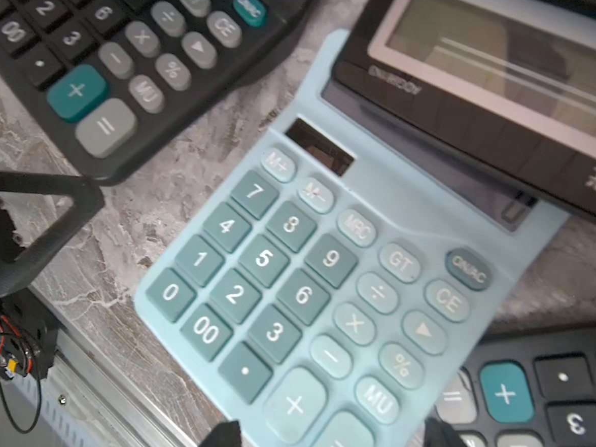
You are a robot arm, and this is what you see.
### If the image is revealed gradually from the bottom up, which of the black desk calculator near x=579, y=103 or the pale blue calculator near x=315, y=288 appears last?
the black desk calculator

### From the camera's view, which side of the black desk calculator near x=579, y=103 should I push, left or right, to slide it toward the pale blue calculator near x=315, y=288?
right

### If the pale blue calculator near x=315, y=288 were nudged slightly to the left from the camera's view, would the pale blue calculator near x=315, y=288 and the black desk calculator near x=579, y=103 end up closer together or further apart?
further apart

